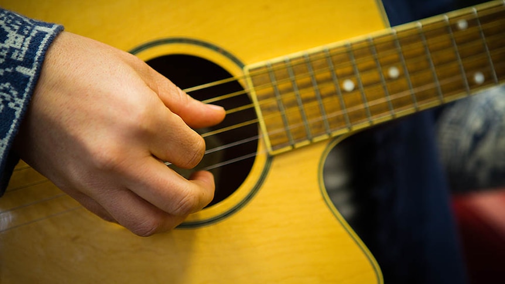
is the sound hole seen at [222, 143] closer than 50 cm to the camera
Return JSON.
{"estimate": true}
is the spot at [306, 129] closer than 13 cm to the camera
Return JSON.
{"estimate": false}
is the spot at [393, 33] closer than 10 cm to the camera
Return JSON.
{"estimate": false}
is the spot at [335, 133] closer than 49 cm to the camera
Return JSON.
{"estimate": true}
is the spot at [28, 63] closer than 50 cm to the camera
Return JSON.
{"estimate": true}
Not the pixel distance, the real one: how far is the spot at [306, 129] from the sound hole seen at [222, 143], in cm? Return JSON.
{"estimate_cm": 5.4}
